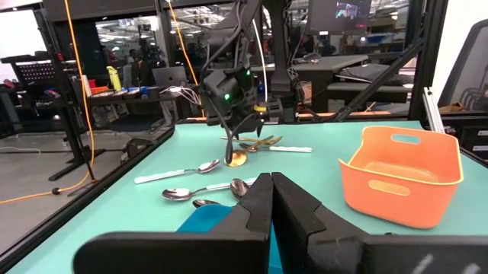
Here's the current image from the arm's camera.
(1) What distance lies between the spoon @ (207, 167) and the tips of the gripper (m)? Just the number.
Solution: 0.424
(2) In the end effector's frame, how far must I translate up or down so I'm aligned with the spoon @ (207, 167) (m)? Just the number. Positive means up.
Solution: -0.178
